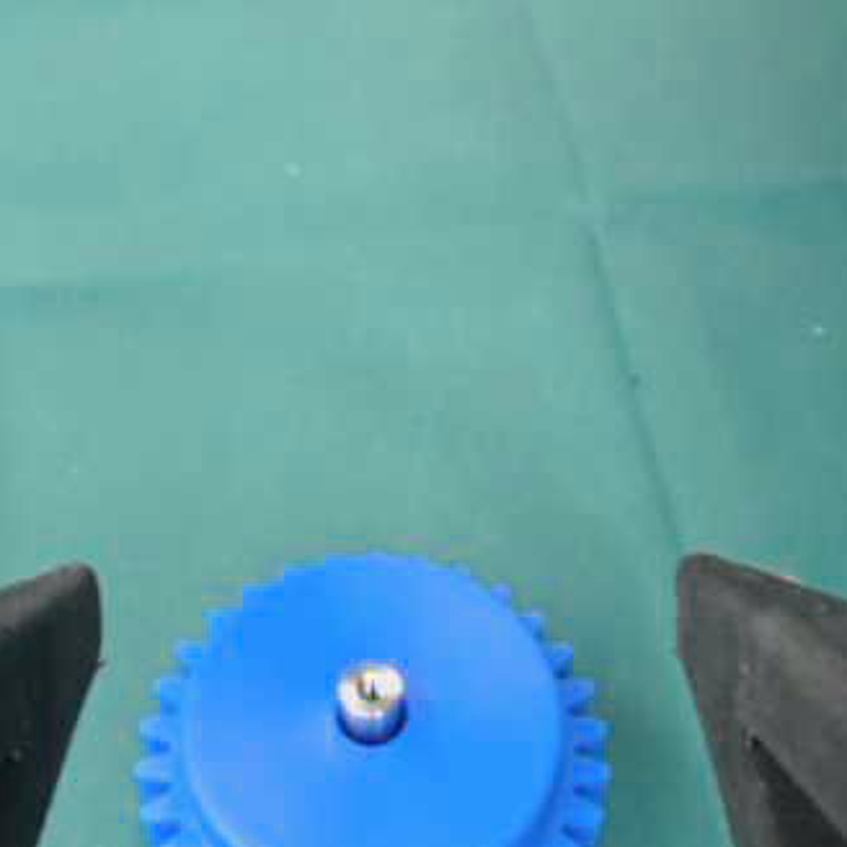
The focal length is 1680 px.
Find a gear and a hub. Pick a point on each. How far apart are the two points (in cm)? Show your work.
Gear: pixel (370, 791), depth: about 28.4 cm
Hub: pixel (370, 701), depth: about 29.0 cm
Offset across the image: about 1.5 cm
Depth offset = 29.0 - 28.4 = 0.6 cm
Distance = sqrt(offset across the image^2 + depth offset^2) = sqrt(1.5^2 + 0.6^2) = 1.6 cm
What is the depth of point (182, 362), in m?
0.400
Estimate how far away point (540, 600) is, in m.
0.361
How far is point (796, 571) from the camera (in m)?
0.364
